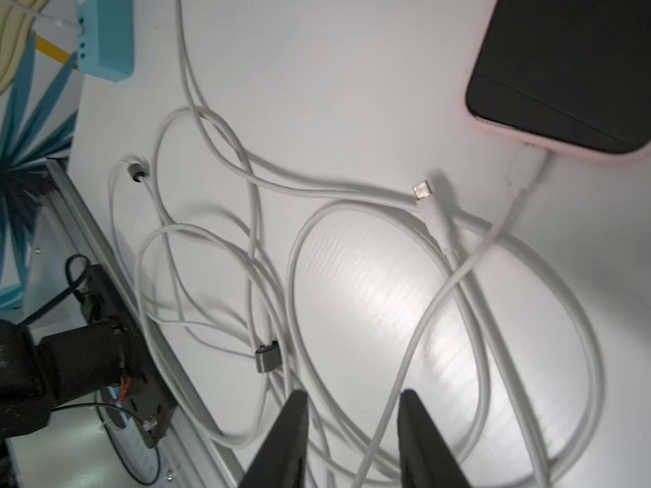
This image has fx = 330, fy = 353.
Estimate the camera's range to the loose connector at (422, 191). Reply in plain English.

Maybe 6.5 inches.

Horizontally speaking, is the loose connector at (422, 191) right of the tool tip?

yep

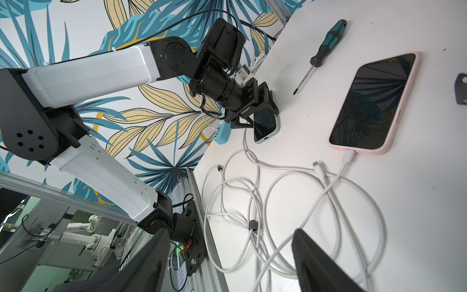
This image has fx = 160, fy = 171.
Estimate the camera's range to the free plug at (316, 164). Reply in plain English.

Maybe 10.5 inches.

Horizontally speaking, is the free plug at (316, 164) right of the tool tip?

yep

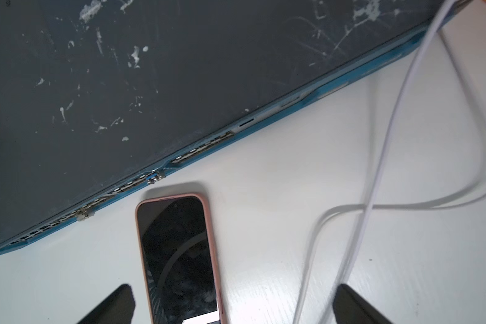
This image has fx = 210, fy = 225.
Estimate the camera's range to the dusty pink case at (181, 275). Reply in plain English.

Maybe 7.9 inches.

Horizontally speaking, is the dusty pink case right of the tool tip?

nope

